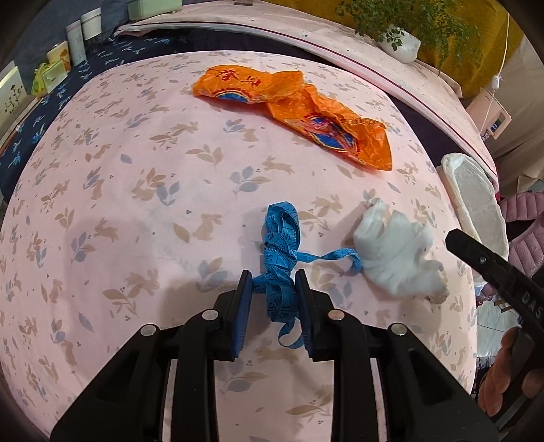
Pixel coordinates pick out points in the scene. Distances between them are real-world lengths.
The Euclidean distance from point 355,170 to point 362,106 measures 0.163 metres.
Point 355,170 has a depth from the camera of 0.207 metres.
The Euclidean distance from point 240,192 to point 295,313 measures 0.105 metres.
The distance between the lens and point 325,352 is 0.065 metres.
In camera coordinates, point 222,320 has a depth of 0.076 metres.
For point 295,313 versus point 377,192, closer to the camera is point 295,313.
